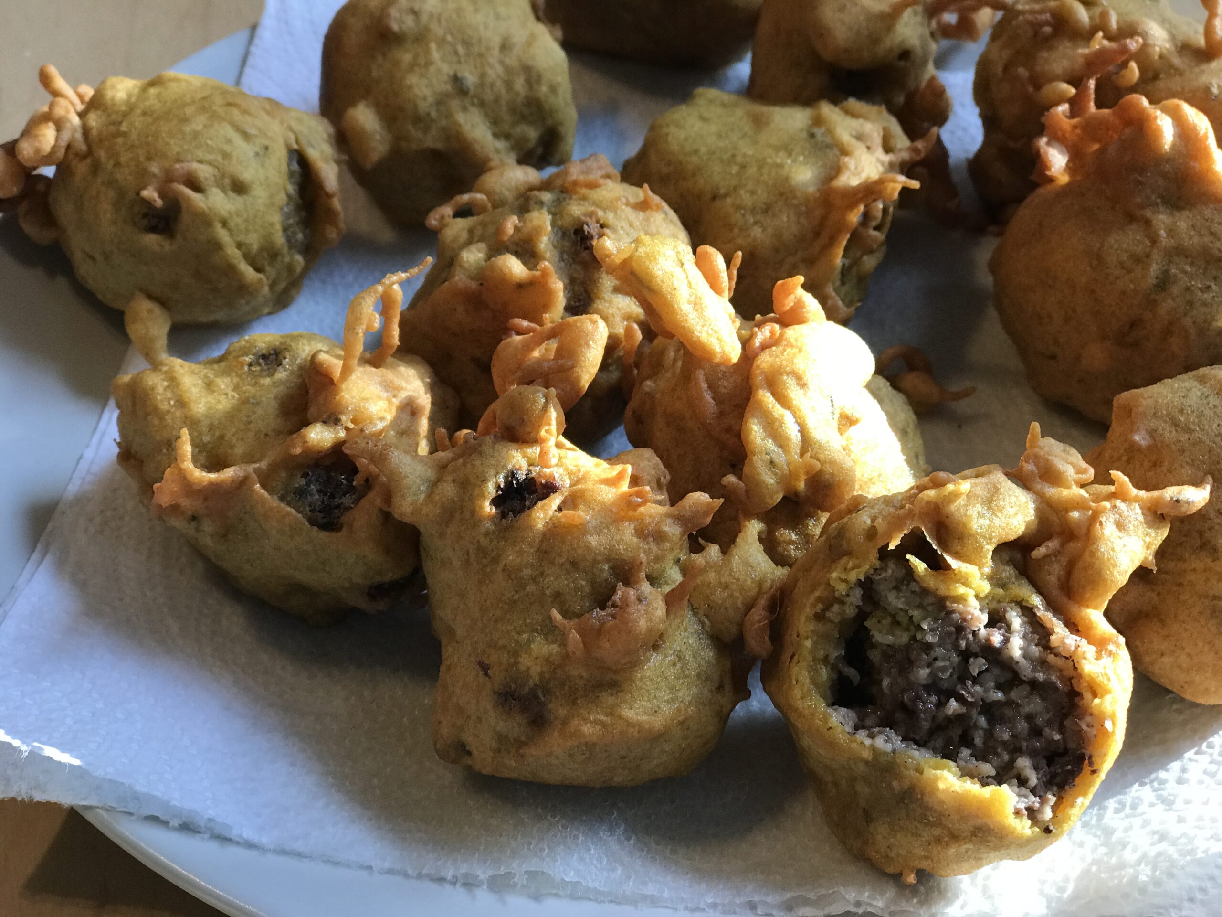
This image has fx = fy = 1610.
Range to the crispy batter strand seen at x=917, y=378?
about 23.9 cm

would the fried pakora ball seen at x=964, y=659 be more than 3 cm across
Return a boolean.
true

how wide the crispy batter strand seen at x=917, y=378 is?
about 0.7 cm

